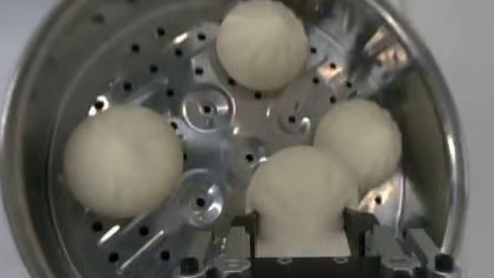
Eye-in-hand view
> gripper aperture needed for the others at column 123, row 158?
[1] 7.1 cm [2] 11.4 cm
1
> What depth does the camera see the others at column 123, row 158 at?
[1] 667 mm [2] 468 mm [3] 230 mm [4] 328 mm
3
